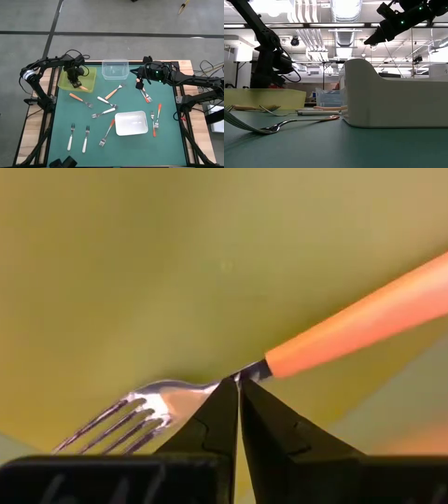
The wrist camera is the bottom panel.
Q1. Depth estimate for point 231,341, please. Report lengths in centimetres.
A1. 11.2 cm

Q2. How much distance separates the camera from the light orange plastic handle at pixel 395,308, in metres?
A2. 0.107 m

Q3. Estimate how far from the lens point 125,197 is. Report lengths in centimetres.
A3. 8.7 cm

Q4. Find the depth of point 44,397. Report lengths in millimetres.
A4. 117 mm

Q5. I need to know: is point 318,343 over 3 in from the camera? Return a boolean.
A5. true

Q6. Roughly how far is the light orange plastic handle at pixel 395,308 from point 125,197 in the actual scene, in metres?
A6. 0.095 m

